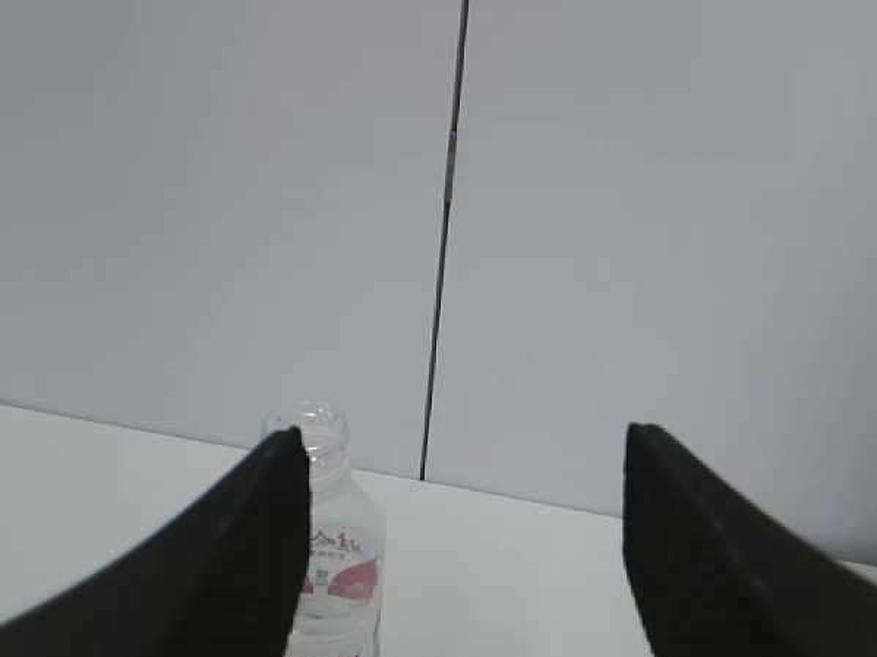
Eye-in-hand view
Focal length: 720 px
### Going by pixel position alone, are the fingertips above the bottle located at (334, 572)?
Yes.

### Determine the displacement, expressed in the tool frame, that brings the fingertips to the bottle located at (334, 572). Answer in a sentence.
In the gripper's frame, the offset from the fingertips to the bottle located at (334, 572) is 4.6 cm to the left, 11.6 cm down and 10.1 cm forward.

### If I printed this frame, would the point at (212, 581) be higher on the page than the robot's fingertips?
No.

